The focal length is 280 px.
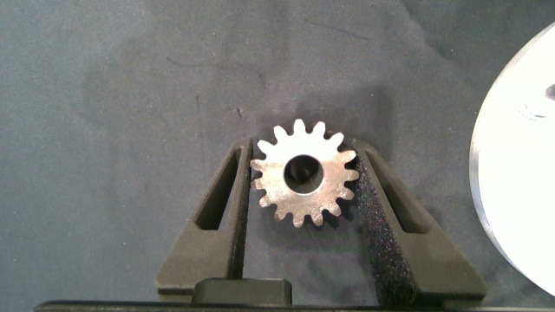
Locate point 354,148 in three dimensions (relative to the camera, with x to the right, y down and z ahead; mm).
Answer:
(33, -3, 122)

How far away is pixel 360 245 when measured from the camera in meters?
0.134

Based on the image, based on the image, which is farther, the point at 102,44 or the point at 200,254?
the point at 102,44

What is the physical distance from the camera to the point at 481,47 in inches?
4.72

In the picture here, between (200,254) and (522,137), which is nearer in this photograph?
(200,254)

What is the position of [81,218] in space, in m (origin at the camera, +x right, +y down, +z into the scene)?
(-0.104, 0.033, 0.147)

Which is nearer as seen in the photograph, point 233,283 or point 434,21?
point 233,283

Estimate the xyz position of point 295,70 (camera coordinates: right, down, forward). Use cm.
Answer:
(0.8, -3.9, 12.8)

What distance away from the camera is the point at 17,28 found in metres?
0.139

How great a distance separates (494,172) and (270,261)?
4.26 inches

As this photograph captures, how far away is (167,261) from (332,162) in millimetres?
69

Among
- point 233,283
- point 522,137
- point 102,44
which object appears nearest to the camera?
point 233,283

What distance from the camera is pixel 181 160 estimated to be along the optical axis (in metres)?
0.138

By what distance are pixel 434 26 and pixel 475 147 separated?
0.182 feet

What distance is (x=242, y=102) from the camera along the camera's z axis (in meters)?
0.132

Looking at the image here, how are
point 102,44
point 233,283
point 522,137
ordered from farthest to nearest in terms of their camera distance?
point 102,44
point 522,137
point 233,283

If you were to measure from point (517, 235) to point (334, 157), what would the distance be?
0.287 feet

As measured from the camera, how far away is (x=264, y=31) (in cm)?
12.8

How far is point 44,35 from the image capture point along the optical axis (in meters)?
0.138

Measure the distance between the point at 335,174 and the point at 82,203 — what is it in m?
0.131

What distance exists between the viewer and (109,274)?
14.9cm

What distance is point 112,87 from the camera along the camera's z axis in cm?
13.8

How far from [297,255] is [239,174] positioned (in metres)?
0.062
